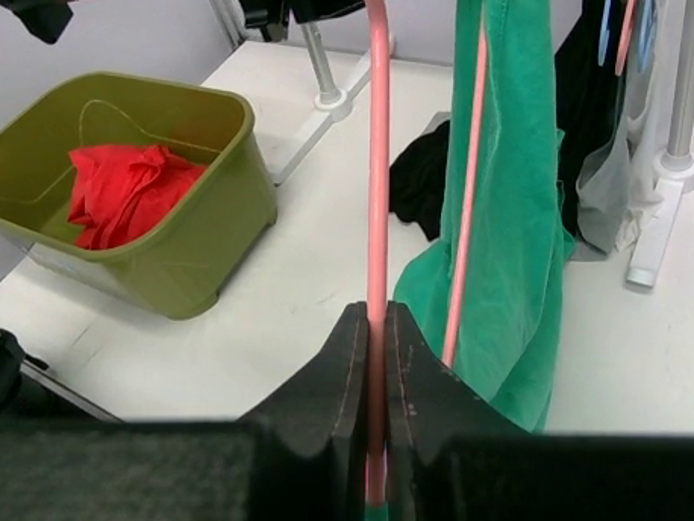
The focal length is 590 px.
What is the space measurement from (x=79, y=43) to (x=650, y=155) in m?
0.864

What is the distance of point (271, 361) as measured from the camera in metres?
0.693

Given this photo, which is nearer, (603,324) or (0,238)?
(603,324)

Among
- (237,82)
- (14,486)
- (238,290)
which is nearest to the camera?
(14,486)

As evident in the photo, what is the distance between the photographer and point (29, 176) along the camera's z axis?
87.7cm

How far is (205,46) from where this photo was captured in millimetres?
1170

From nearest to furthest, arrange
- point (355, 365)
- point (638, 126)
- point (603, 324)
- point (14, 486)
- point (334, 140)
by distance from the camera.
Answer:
point (14, 486) < point (355, 365) < point (638, 126) < point (603, 324) < point (334, 140)

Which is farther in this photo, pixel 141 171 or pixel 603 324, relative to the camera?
pixel 141 171

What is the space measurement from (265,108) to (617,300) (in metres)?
0.652

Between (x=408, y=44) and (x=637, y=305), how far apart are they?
0.607m

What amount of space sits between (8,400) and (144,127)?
1.463ft

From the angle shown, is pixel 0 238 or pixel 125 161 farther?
pixel 0 238

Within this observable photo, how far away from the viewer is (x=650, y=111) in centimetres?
55.2

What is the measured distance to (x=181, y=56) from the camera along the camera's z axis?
1.130m

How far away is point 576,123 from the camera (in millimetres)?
601

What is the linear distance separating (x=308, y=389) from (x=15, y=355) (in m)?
0.672

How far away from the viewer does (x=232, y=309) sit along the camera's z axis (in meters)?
0.755

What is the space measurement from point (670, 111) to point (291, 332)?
520mm

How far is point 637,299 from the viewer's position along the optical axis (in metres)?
0.621

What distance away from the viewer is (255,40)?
46.54 inches

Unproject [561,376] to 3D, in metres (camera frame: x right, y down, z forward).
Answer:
(0.219, 0.118, 0.592)

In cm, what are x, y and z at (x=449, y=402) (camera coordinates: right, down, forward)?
(1.5, 2.0, 8.3)

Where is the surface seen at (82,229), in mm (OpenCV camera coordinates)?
(-388, -46, 890)
